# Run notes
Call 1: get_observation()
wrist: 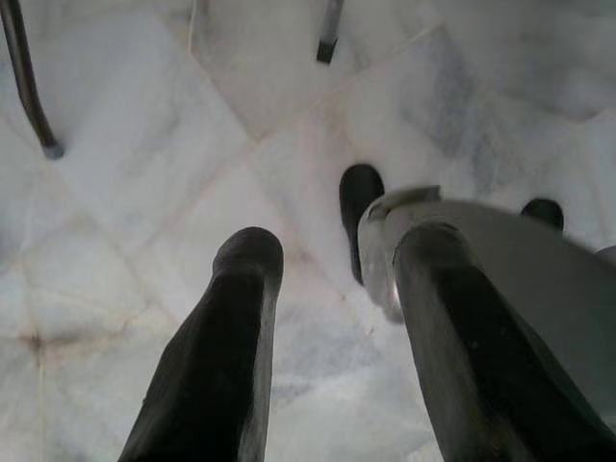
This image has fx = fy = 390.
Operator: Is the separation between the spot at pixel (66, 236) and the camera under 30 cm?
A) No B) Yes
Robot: A)
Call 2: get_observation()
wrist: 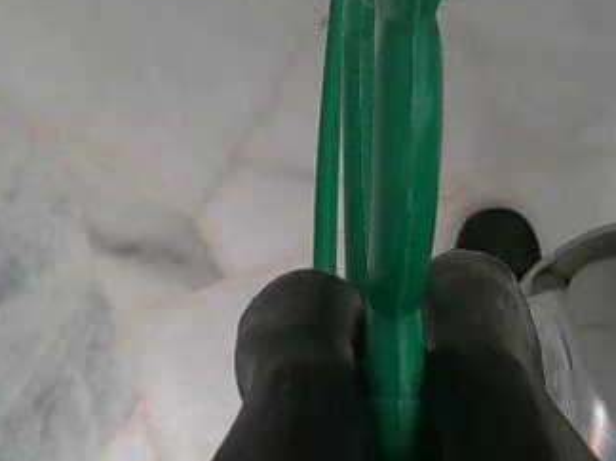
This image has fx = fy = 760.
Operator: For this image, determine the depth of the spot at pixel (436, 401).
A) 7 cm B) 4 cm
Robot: A)
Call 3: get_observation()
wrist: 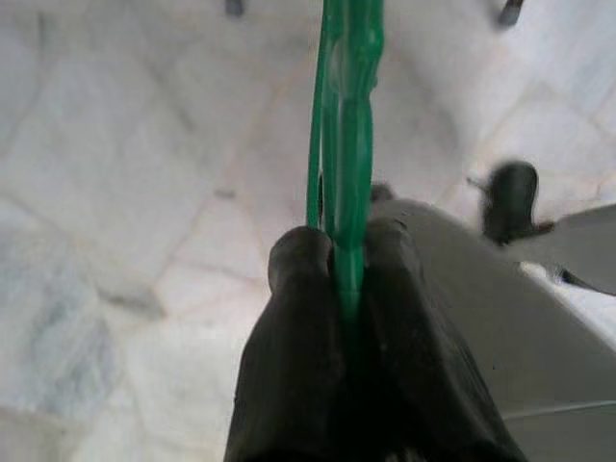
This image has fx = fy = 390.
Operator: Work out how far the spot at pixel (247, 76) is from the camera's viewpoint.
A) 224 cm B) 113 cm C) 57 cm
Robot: C)
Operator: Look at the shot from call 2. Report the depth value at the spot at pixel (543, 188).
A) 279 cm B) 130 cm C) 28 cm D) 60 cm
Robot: D)
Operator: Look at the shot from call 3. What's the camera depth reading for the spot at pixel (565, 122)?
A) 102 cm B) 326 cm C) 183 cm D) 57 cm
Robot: D)
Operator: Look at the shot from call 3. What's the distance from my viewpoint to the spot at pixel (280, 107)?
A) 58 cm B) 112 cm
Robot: A)
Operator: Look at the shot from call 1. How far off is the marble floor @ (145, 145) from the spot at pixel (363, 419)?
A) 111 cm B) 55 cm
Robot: B)
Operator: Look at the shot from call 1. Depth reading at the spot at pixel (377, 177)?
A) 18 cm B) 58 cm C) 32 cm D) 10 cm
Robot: B)
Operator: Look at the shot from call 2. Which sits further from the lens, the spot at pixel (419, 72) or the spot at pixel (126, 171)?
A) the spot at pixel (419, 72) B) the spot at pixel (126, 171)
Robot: B)
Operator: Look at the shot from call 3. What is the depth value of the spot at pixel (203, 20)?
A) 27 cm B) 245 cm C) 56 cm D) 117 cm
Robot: C)
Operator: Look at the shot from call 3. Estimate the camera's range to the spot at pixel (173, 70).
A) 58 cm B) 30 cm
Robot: A)
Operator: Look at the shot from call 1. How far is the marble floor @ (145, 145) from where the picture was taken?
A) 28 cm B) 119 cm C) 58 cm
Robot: C)
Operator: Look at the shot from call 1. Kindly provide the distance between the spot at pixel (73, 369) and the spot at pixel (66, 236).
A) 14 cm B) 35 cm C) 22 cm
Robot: C)
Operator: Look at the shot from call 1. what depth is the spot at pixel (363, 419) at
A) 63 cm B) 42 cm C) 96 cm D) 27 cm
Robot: A)
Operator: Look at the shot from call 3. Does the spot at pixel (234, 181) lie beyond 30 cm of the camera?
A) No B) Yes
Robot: B)
